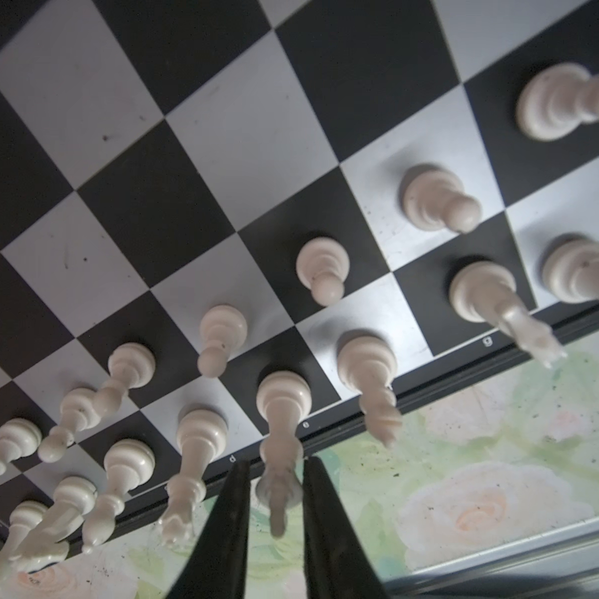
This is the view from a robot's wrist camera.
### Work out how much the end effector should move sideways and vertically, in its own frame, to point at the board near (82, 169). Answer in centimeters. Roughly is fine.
To center the board near (82, 169) on the tool axis, the gripper moves 6cm to the left and 7cm up.

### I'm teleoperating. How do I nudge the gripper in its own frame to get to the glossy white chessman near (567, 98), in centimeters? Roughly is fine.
The gripper should go 7cm to the right, 9cm up and 3cm forward.

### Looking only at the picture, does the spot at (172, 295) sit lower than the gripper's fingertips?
No.

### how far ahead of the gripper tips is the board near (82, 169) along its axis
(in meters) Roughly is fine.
Roughly 0.04m ahead of the tips.

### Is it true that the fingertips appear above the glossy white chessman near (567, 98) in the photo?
No.

